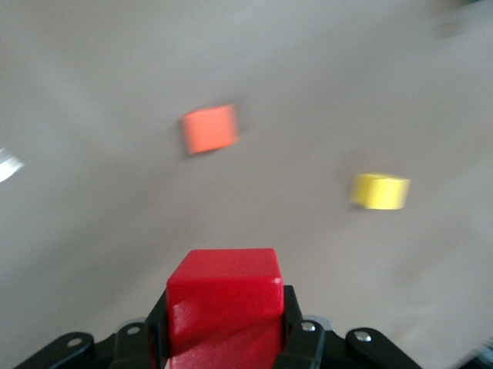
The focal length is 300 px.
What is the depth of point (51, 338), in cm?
42.6
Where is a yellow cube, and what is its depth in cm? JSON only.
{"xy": [380, 191], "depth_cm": 48.9}
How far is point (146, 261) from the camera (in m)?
0.445
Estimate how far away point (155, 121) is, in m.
0.407
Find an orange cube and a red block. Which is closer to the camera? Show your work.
Orange cube: at (209, 127), depth ≈ 38.7 cm
Red block: at (225, 294), depth ≈ 12.5 cm
Depths: 12.5 < 38.7
Closer to the camera: red block
